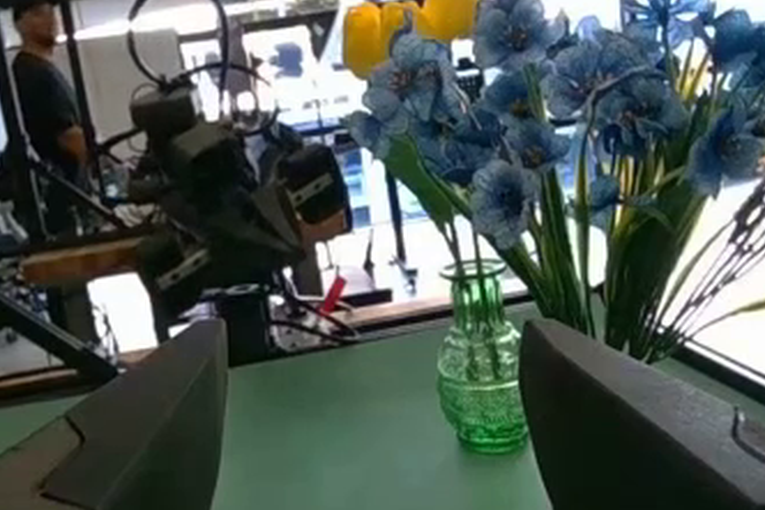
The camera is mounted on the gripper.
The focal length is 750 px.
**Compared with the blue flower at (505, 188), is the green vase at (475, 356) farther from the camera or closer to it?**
farther

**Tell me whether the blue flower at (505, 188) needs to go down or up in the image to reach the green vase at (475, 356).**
down

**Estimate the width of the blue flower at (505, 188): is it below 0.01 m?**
nope

